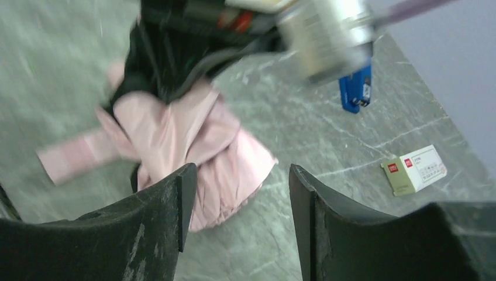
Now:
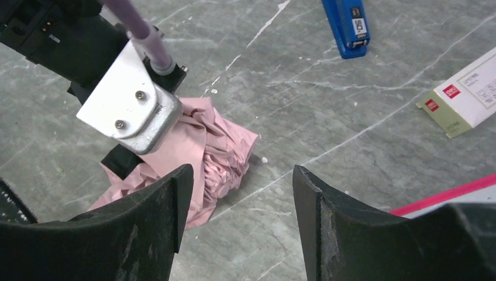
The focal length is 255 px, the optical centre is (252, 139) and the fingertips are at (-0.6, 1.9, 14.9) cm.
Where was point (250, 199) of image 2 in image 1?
[257, 193]
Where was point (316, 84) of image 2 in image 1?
[323, 117]
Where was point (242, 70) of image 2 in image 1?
[272, 76]
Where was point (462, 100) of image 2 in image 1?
[413, 171]
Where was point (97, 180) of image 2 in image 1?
[86, 104]
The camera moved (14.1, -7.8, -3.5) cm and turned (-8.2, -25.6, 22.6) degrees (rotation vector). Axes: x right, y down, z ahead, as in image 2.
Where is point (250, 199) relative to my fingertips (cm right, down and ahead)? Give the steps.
In image 1: (257, 193)
Lens distortion: small
Without the rotation = (257, 193) rotated by (8.2, 25.6, -22.6) degrees = (393, 130)
Parallax in x = 393 - 250 = 143 px
Pixels from centre = 393 - 252 = 141 px
Depth = (focal length × move right - pixels from centre × move ahead) / parallax = (255 × 14.1 - 141 × (-3.5)) / 143 = (3595.5 - (-493.5)) / 143 = 4089 / 143 = 28.6 cm
Right of the camera = (x - centre x) × depth / focal length = (250 - 252) × 28.6 / 255 = -0.2 cm
Down from the camera = (y - centre y) × depth / focal length = (199 - 139) × 28.6 / 255 = 6.7 cm
Offset = (right, down, depth) - fingertips = (-0.2, 6.7, 28.6) - (-0.6, 1.9, 14.9) = (0.4, 4.8, 13.7) cm
Is that point where the fingertips would close? no
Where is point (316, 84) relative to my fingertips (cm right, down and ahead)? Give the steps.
In image 1: (323, 117)
Lens distortion: small
Without the rotation = (323, 117) rotated by (8.2, 25.6, -22.6) degrees = (448, 8)
Parallax in x = 448 - 316 = 132 px
Pixels from centre = 448 - 252 = 196 px
Depth = (focal length × move right - pixels from centre × move ahead) / parallax = (255 × 14.1 - 196 × (-3.5)) / 132 = (3595.5 - (-686)) / 132 = 4281.5 / 132 = 32.4 cm
Right of the camera = (x - centre x) × depth / focal length = (316 - 252) × 32.4 / 255 = 8.1 cm
Down from the camera = (y - centre y) × depth / focal length = (84 - 139) × 32.4 / 255 = -7.0 cm
Offset = (right, down, depth) - fingertips = (8.1, -7.0, 32.4) - (-0.6, 1.9, 14.9) = (8.7, -8.9, 17.5) cm
Is that point where the fingertips would close? no
